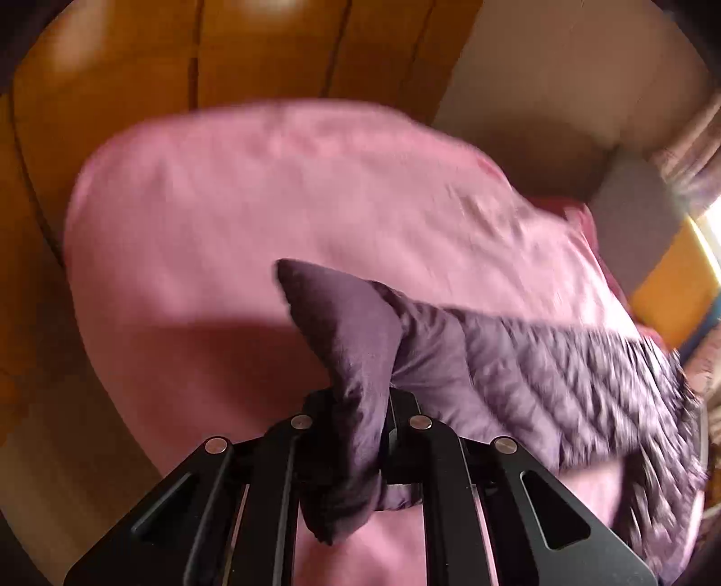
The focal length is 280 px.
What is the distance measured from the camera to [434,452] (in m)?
0.064

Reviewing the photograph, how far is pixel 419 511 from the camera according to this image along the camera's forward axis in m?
0.121

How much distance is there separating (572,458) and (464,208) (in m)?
0.295

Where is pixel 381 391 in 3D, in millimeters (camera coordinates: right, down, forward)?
(7, 30, 91)

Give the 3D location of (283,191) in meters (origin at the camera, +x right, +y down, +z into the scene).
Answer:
(-0.075, -0.108, 0.249)

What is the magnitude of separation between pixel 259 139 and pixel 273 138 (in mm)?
17

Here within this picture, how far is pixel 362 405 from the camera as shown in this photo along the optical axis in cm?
8.3

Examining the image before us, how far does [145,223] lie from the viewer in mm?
184

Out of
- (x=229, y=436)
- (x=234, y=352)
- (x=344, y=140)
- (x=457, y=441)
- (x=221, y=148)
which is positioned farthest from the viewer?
(x=344, y=140)

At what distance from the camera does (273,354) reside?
16.0 centimetres

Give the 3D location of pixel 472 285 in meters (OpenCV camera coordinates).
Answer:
(0.103, -0.015, 0.241)

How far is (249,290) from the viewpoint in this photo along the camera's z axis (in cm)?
18.1

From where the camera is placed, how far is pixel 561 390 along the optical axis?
0.190 metres

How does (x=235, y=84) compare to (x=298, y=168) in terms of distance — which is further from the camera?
(x=235, y=84)

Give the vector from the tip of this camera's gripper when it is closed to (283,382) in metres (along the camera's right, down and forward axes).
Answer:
(-0.045, 0.012, 0.021)

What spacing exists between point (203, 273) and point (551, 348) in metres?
0.305

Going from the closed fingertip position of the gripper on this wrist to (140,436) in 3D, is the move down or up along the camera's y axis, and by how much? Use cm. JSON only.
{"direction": "down", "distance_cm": 4.1}

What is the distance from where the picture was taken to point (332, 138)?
0.306 m

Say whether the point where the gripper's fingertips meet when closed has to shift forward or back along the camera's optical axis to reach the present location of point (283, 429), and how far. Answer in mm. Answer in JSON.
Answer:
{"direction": "back", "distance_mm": 56}

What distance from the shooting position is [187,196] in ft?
0.692

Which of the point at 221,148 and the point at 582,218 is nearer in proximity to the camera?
the point at 221,148

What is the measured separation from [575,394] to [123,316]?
0.382 meters

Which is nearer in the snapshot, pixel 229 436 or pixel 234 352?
pixel 229 436

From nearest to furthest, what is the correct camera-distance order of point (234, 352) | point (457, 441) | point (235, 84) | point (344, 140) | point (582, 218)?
1. point (457, 441)
2. point (234, 352)
3. point (344, 140)
4. point (235, 84)
5. point (582, 218)

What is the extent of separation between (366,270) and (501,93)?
1.114 metres

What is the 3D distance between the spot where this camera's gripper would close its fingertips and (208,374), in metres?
0.090

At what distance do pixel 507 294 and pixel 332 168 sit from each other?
230 mm
